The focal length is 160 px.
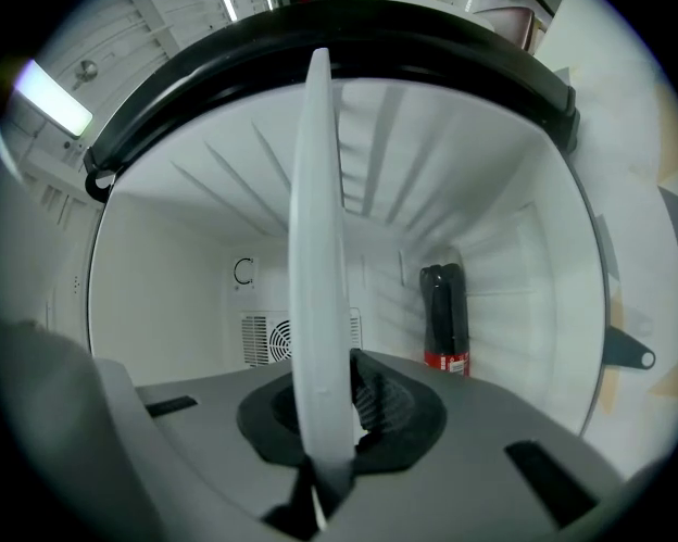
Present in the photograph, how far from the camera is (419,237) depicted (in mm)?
235

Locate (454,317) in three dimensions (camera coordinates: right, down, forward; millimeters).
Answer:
(145, 59, 176)

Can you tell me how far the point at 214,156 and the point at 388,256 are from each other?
0.232 metres

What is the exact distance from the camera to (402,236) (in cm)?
23.9

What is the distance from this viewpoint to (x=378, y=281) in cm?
23.6

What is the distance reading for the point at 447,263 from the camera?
0.686ft

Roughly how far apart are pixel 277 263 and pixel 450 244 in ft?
0.866

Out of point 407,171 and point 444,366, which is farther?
point 444,366

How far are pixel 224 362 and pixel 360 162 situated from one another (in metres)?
0.332

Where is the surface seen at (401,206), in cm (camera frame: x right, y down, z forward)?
(7.1, -7.4, 17.4)

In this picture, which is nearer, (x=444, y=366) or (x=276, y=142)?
(x=276, y=142)

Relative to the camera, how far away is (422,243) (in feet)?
0.770

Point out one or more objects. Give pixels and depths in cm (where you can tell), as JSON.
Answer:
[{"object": "shelf", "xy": [318, 267]}, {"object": "cola bottle", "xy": [446, 320], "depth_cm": 17.9}]

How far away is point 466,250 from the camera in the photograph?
0.596ft

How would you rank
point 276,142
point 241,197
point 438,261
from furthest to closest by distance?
1. point 438,261
2. point 241,197
3. point 276,142

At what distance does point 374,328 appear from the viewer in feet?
0.745

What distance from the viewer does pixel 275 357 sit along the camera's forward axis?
229 millimetres

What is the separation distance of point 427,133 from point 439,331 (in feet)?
0.683
